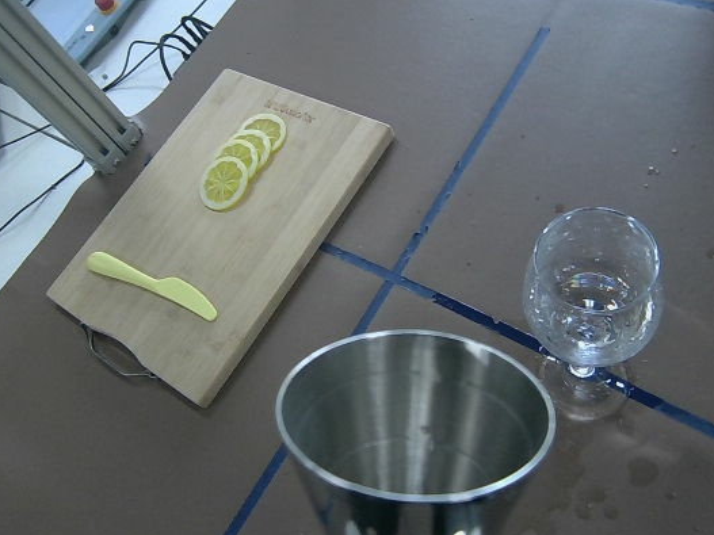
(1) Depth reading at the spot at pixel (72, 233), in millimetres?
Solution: 713 mm
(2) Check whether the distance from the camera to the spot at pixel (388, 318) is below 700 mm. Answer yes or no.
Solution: Yes
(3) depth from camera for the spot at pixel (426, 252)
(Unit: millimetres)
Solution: 585 mm
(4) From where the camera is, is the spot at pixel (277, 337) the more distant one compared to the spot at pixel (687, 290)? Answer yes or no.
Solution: Yes
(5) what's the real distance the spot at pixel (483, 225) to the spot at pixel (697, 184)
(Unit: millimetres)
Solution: 184 mm
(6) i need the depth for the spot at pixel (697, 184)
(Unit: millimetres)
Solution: 542 mm
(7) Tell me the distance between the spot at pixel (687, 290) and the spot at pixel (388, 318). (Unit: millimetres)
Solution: 246 mm
